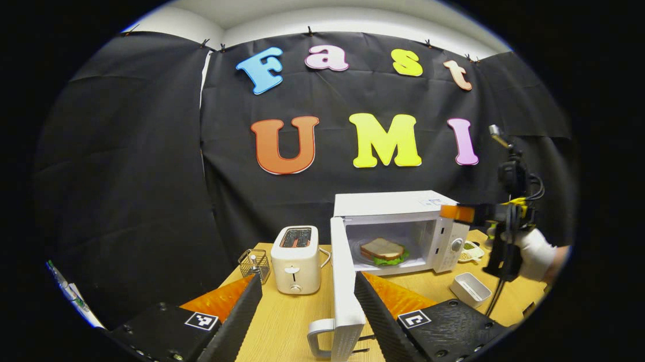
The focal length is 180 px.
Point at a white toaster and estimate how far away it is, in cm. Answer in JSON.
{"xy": [296, 266], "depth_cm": 41.5}
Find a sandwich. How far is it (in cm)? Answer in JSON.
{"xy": [383, 252], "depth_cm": 50.0}
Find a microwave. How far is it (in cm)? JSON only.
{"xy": [394, 216], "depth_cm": 42.0}
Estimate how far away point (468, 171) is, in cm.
70.8
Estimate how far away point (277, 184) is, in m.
0.80
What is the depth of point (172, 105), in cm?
53.1
